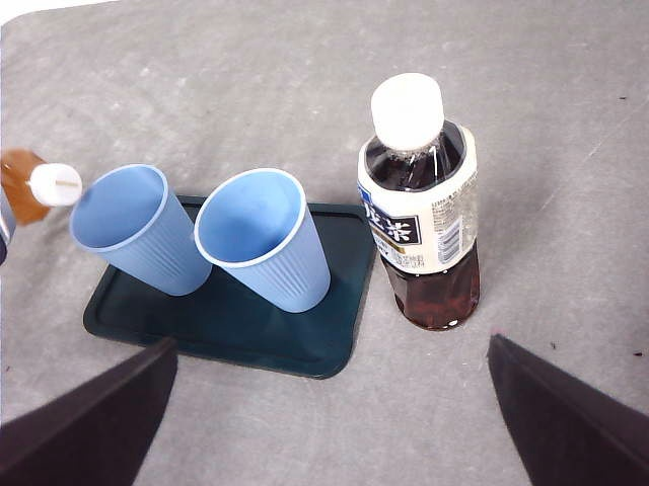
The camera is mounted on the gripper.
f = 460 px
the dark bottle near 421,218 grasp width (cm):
5.8
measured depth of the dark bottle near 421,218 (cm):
22.4
